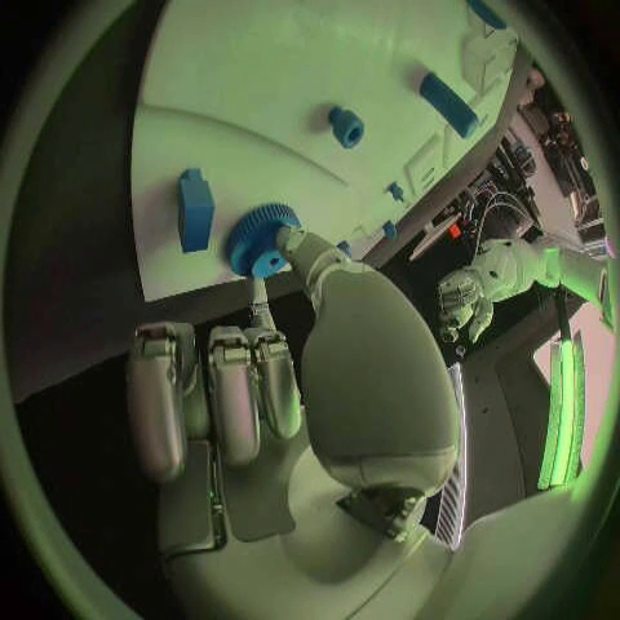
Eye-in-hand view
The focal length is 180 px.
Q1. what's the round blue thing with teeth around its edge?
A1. a gear

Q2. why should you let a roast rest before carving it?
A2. resting helps the meat hold on to its juices when you slice it.

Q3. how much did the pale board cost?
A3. the photo doesn't show what it cost, so i can't tell.

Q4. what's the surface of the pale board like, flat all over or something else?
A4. it has raised lines and shapes on it

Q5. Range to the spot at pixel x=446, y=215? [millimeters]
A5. 1127 mm

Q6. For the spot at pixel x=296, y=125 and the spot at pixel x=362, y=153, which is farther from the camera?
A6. the spot at pixel x=362, y=153

